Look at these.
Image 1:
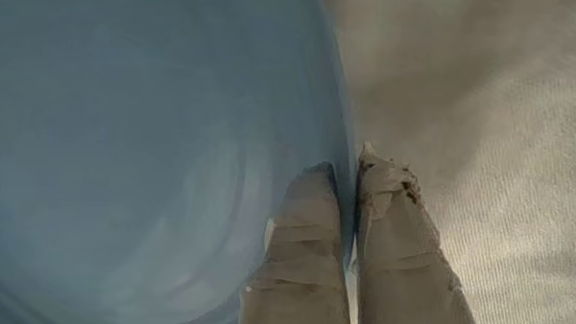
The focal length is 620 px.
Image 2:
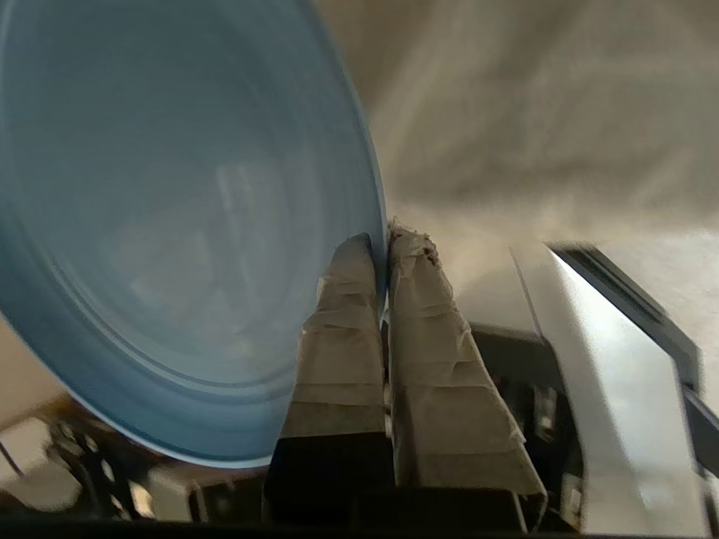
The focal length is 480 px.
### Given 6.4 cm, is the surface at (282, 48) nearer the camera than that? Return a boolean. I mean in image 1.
false

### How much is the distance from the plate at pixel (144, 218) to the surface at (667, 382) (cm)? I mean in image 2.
The distance is about 42.8 cm.

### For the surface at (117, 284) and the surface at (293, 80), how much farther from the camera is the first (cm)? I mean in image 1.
Roughly 5.6 cm farther from the camera.

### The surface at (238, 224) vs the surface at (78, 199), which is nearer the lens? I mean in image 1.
The surface at (238, 224) is nearer the lens.

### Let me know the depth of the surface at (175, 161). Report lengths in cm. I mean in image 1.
It's roughly 18.1 cm from the lens.

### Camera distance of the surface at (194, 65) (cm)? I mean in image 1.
16.5 cm from the camera.

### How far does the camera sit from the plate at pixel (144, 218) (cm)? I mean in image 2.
It's about 19.4 cm away.

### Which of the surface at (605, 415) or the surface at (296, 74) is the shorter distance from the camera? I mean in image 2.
The surface at (296, 74) is in front.

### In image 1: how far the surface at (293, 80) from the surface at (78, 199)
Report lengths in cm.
It's about 9.3 cm.

